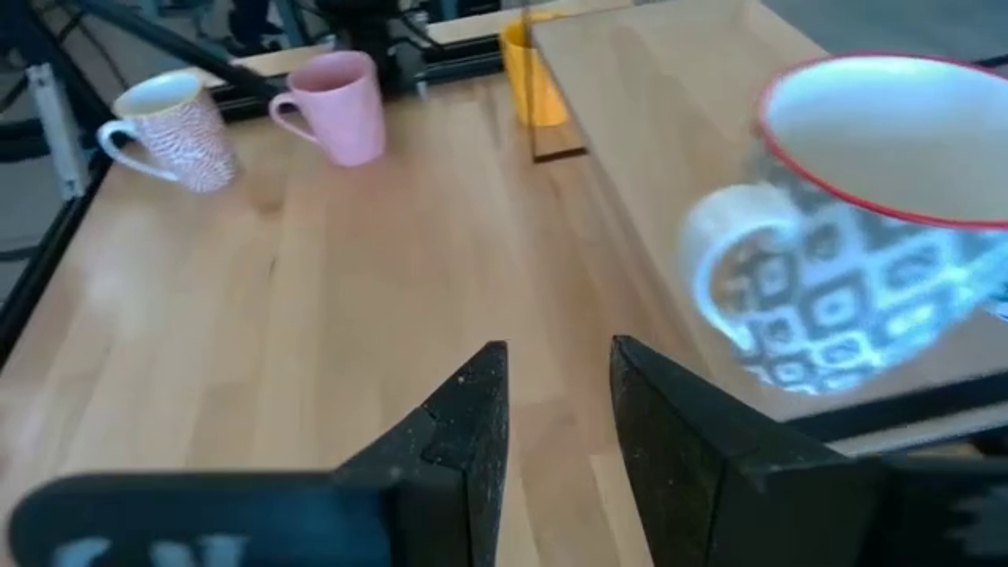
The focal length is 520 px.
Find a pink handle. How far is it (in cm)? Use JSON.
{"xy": [281, 100], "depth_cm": 54.1}
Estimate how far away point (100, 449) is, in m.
0.383
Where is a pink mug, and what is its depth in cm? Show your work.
Pixel: (334, 95)
Opposite edges: (318, 56), (333, 160)
Apparent span = √((333 − 318)² + (160 − 56)²) = 105 px
Physical span ≈ 11.0 cm
Depth = focal length × physical span ÷ apparent span = 520 × 11.0 ÷ 105 = 54.5 cm
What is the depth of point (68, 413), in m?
0.407
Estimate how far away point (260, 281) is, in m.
0.481
